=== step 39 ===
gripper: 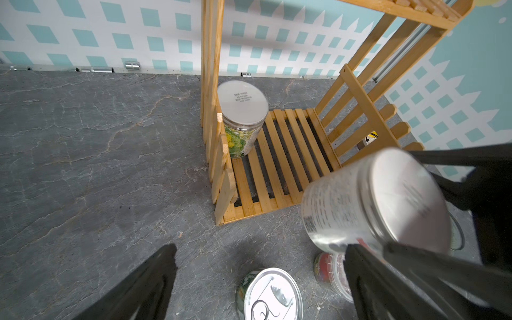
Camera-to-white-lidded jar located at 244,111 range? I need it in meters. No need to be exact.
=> 0.27
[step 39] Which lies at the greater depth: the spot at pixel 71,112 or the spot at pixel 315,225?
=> spot at pixel 71,112
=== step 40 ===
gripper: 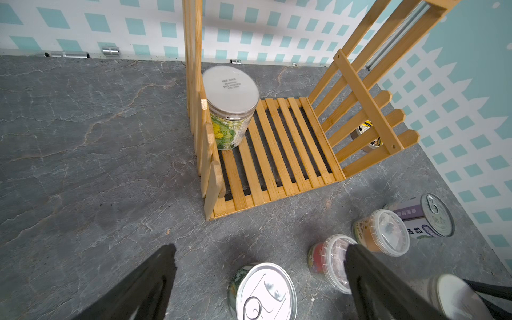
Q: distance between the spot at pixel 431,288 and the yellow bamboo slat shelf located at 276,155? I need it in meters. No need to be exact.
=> 0.30
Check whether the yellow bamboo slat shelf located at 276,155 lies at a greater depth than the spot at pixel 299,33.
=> nope
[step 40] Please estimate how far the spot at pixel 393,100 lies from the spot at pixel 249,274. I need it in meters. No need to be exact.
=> 0.78
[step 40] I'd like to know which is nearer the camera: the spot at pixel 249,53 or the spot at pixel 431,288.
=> spot at pixel 431,288
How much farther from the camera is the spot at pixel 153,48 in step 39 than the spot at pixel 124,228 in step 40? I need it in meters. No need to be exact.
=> 0.15
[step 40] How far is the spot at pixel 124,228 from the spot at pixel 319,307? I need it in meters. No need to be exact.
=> 0.31
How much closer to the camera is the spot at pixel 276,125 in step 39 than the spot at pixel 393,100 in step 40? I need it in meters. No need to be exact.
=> 0.27
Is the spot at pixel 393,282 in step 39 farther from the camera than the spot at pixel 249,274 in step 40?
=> nope
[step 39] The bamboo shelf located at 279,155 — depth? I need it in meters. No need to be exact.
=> 0.37
